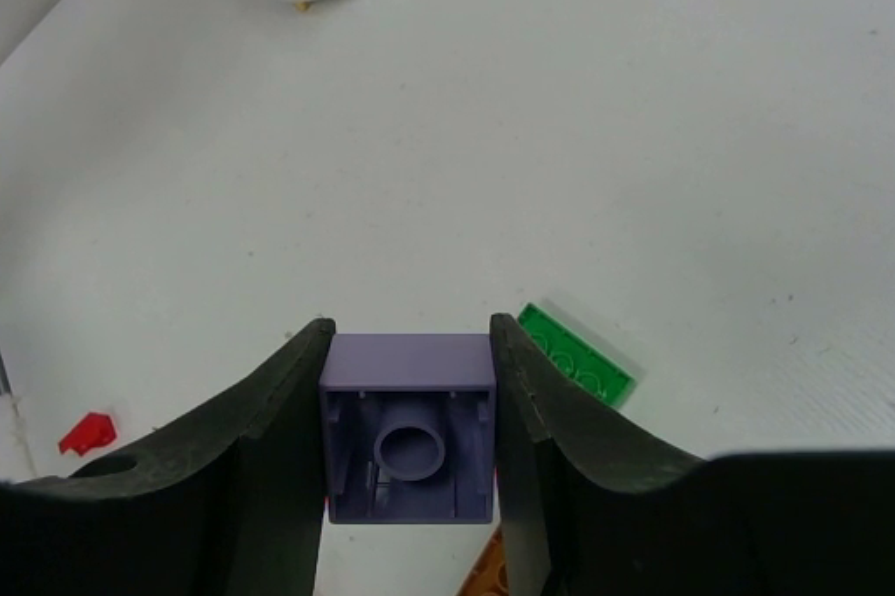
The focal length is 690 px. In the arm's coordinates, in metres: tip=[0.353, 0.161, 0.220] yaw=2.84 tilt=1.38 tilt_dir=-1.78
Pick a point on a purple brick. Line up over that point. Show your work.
Purple brick: pixel (406, 399)
Where the gripper would land: (607, 470)
Offset right in the image: about 0.006 m (measured in the arm's xy plane; from this camera angle, the point appears left of the landing spot)
Offset up in the image: about -0.019 m (measured in the arm's xy plane; from this camera angle, the point appears above the landing spot)
Image right, in the arm's axes = (cos(yaw), sin(yaw)) = (cos(2.84), sin(2.84)) = (-0.955, 0.297)
Image up, in the arm's axes = (-sin(yaw), cos(yaw)) = (-0.297, -0.955)
Move = offset right * image right + offset up * image up = 0.006 * (-0.955, 0.297) + (-0.019) * (-0.297, -0.955) = (0.000, 0.020) m
Target = tip + move = (0.353, 0.161) + (0.000, 0.020) = (0.353, 0.181) m
Length of the move = sqrt(0.000^2 + 0.020^2) = 0.02000 m
Lined up to begin with (within 0.02 m)? 0.02000 >= 0.02, so no
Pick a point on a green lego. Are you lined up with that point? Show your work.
Green lego: pixel (565, 350)
Where the gripper would land: (607, 470)
Offset right in the image: about -0.012 m
Offset up in the image: about 0.054 m
Image right, in the arm's axes = (cos(yaw), sin(yaw)) = (cos(2.84), sin(2.84)) = (-0.955, 0.297)
Image up, in the arm's axes = (-sin(yaw), cos(yaw)) = (-0.297, -0.955)
Move = offset right * image right + offset up * image up = -0.012 * (-0.955, 0.297) + 0.054 * (-0.297, -0.955) = (-0.005, -0.055) m
Target = tip + move = (0.353, 0.161) + (-0.005, -0.055) = (0.348, 0.106) m
Length of the move = sqrt((-0.005)^2 + (-0.055)^2) = 0.055 m
Lined up (within 0.02 m)? 0.055 >= 0.02, so no
